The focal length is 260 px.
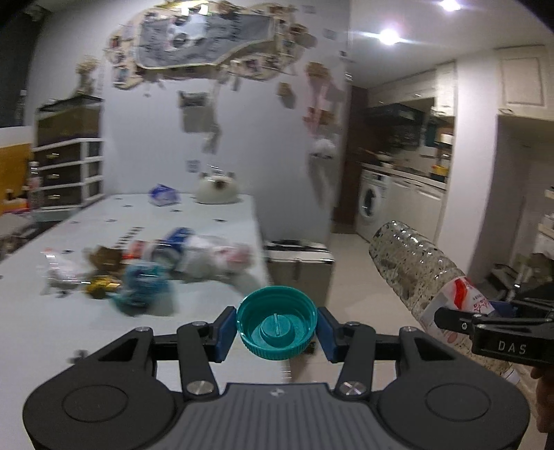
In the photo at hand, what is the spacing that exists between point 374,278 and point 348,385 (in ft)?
7.485

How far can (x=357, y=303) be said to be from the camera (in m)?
1.784

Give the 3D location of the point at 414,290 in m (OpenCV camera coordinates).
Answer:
(0.134, 0.036, 0.224)

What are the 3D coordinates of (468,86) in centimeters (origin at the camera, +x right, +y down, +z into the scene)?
(140.9, -122.0, 118.9)

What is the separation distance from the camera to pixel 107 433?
0.037 m

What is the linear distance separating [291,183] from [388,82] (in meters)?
2.421

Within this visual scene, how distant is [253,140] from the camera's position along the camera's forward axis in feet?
3.545

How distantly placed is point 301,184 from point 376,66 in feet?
6.574

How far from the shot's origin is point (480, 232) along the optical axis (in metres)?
1.329

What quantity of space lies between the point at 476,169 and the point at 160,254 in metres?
1.899

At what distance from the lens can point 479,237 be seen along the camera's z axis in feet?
4.406

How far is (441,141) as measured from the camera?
1.708 m

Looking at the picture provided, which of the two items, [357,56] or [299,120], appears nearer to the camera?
[299,120]

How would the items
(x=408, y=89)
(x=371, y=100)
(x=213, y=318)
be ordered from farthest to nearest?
(x=371, y=100), (x=408, y=89), (x=213, y=318)

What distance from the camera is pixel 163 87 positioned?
0.918 m

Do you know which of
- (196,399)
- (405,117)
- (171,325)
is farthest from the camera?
(405,117)

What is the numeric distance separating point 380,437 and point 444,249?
209.9cm

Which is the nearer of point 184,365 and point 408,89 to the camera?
point 184,365

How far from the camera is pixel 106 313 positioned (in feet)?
1.057

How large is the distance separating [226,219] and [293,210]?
0.495 metres

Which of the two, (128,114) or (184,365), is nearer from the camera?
(184,365)

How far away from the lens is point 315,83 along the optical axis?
988 mm

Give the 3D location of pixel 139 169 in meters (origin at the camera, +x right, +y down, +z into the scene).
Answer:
(-0.649, -0.397, 1.057)
